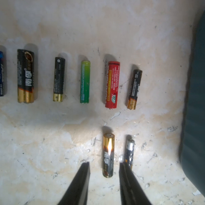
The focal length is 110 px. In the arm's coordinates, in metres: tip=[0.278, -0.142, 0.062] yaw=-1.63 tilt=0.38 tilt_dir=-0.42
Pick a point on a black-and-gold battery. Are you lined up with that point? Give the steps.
Black-and-gold battery: at (108, 158)
Spot straight below the gripper: (102, 144)
Offset right in the picture ~ 0.007 m
Offset up in the picture ~ -0.015 m
Picture right, in the arm's axes = (cos(yaw), sin(yaw)) = (cos(-1.63), sin(-1.63)) = (-0.059, -0.998)
Picture up, in the arm's axes = (-sin(yaw), cos(yaw)) = (0.998, -0.059)
Move = offset right * picture right + offset up * picture up = 0.007 * (-0.059, -0.998) + (-0.015) * (0.998, -0.059) = (-0.015, -0.006) m
Target = tip + move = (0.278, -0.142) + (-0.015, -0.006) = (0.263, -0.148) m
Distance to move = sqrt((-0.015)**2 + (-0.006)**2) = 0.016 m
Lined up (within 0.02 m)? 0.016 < 0.02, so yes
